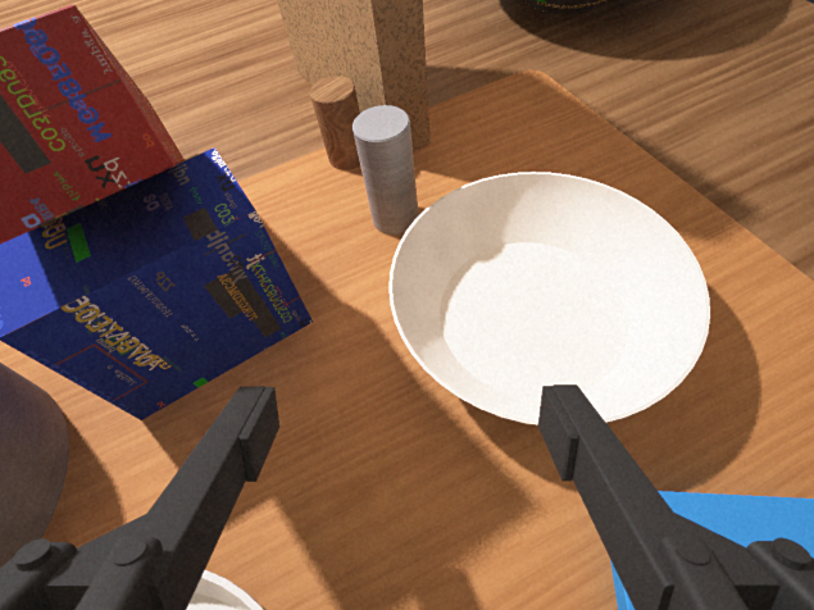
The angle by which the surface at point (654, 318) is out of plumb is 40 degrees.
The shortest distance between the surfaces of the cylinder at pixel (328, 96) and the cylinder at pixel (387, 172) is 3.5 cm.
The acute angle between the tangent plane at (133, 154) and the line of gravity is 32 degrees.
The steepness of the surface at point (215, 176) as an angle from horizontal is 0 degrees.
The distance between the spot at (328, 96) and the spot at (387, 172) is 6.5 cm.
